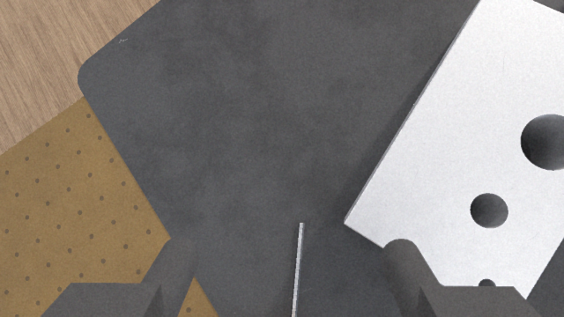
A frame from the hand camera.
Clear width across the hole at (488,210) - 0.016 m
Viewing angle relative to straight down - 12 deg
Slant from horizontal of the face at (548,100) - 0 deg
